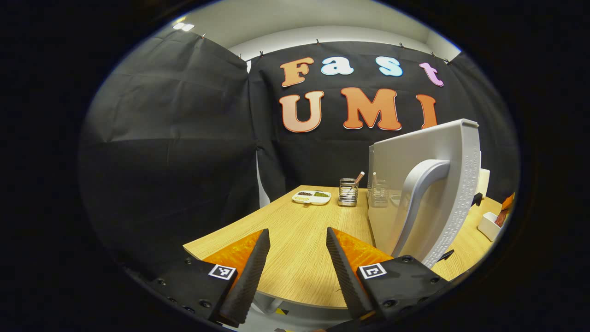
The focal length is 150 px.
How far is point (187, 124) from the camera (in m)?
0.551
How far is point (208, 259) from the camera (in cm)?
7.3
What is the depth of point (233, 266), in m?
0.072
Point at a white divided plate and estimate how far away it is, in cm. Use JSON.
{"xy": [306, 199], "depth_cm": 59.0}
